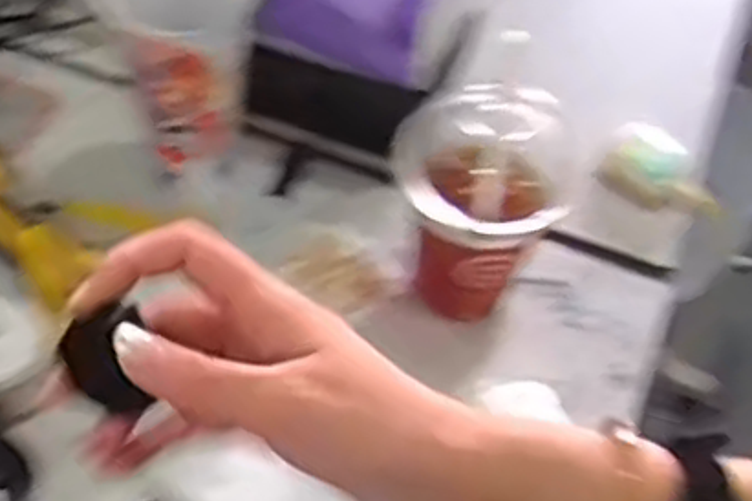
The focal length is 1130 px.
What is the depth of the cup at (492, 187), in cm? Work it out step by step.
Opposite edges: (480, 81), (480, 323)
Actual size ≈ 14.3 cm
Size in pixels = 323 - 81 = 242 px
Depth = focal length · actual size / size in pixels = 1130 · 14.3 / 242 = 66.8 cm
